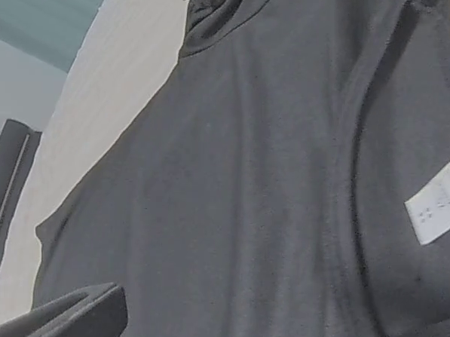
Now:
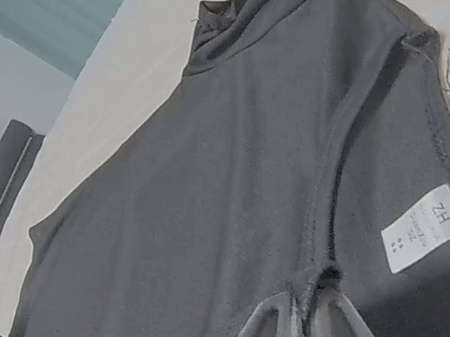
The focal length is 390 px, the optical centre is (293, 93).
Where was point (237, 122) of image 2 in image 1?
[241, 99]
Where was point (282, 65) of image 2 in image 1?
[283, 37]
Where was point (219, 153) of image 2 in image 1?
[225, 133]
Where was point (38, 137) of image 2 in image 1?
[35, 134]
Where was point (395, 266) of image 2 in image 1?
[425, 237]
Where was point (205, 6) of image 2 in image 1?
out of view
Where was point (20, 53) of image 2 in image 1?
[11, 51]
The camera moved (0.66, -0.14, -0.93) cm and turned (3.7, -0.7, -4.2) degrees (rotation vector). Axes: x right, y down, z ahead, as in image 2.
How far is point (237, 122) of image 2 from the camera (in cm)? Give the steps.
In image 1: (241, 99)
Lens distortion: small
With the camera's turn undone = (241, 99) rotated by (-3.7, 0.7, 4.2) degrees = (244, 121)
Parallax in x = 244 − 237 = 7 px, too small to triangulate
Depth by eye ≈ 26.1 cm
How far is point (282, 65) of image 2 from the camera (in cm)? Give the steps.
In image 1: (283, 37)
Lens distortion: small
With the camera's turn undone = (283, 37) rotated by (-3.7, 0.7, 4.2) degrees = (291, 62)
Parallax in x = 291 − 282 = 9 px, too small to triangulate
Depth by eye ≈ 26.4 cm
